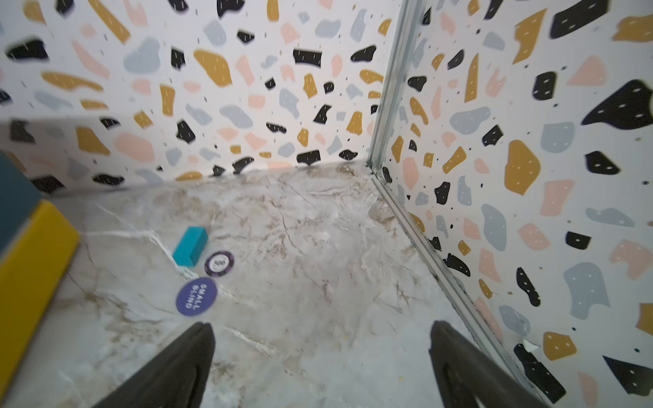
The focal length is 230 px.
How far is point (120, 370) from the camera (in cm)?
24.0
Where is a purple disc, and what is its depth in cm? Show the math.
Location: (196, 298)
Edge pixels: (189, 282), (203, 311)
Span in the image = √((203 - 189)² + (311 - 282)²) = 32 px
True span ≈ 4.4 cm
Depth = focal length · true span / span in the image = 230 · 4.4 / 32 = 31.6 cm
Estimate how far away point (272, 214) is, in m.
0.409
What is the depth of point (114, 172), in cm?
44.6
